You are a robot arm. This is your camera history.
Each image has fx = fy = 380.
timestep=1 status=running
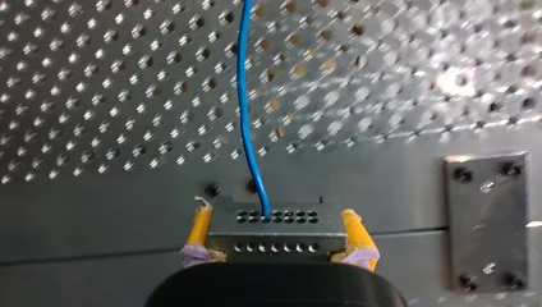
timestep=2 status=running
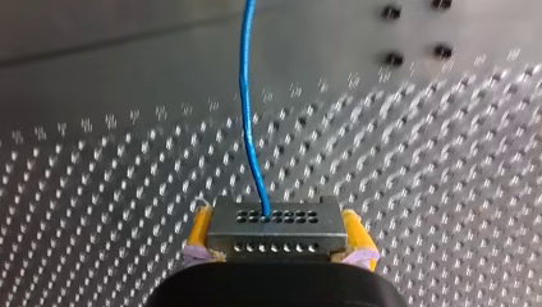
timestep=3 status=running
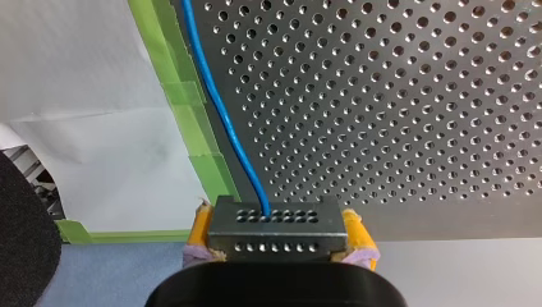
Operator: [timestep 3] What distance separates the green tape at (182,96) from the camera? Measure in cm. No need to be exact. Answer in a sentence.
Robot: The camera sees the green tape at (182,96) at a depth of 40cm.
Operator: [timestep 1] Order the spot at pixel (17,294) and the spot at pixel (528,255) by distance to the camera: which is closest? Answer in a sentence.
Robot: Of the spot at pixel (17,294) and the spot at pixel (528,255), the shallower in depth is the spot at pixel (528,255).
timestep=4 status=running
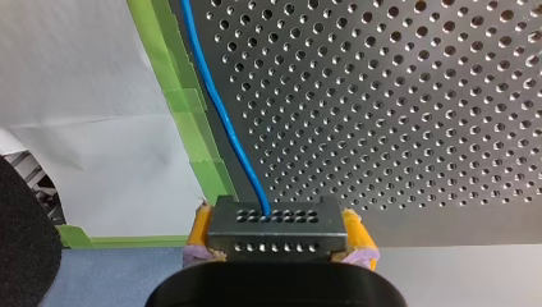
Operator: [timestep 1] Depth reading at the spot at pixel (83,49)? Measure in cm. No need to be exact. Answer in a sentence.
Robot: The spot at pixel (83,49) has a depth from the camera of 26cm.
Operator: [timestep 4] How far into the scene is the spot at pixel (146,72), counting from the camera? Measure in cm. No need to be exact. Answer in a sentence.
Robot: The distance between the lens and the spot at pixel (146,72) is 39cm.
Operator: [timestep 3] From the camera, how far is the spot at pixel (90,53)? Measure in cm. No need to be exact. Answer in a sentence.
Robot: Along the camera's viewing axis, the spot at pixel (90,53) is 40cm out.
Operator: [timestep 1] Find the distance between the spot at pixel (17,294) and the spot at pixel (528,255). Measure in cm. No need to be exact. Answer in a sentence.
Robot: A string stretched from the spot at pixel (17,294) to the spot at pixel (528,255) would measure 39cm.
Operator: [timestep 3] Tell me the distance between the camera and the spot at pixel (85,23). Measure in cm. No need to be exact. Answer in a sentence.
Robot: The distance from the camera to the spot at pixel (85,23) is 38cm.
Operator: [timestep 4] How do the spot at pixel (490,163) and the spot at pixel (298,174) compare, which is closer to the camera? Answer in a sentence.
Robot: In the depth comparison of the spot at pixel (490,163) and the spot at pixel (298,174), the closer one is the spot at pixel (490,163).
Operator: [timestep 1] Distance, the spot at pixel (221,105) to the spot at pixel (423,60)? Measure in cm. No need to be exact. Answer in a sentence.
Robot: Measured point to point, the spot at pixel (221,105) and the spot at pixel (423,60) are 13cm apart.
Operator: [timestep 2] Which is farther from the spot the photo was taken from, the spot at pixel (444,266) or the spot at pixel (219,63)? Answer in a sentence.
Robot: Comparing the spot at pixel (219,63) and the spot at pixel (444,266), the more distant object is the spot at pixel (444,266).
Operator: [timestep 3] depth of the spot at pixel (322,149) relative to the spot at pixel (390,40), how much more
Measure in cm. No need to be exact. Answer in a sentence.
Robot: Seen from the camera, the spot at pixel (322,149) lies further off than the spot at pixel (390,40) by about 8cm.
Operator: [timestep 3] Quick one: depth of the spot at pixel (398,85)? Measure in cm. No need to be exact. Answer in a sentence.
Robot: The estimated depth of the spot at pixel (398,85) from the camera is 34cm.
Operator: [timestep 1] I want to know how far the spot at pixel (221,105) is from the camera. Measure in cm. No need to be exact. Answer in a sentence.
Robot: The spot at pixel (221,105) lies at roughly 26cm from the camera.
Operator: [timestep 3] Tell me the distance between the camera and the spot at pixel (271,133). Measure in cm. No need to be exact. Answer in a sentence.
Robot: The distance between the camera and the spot at pixel (271,133) comes out to 40cm.
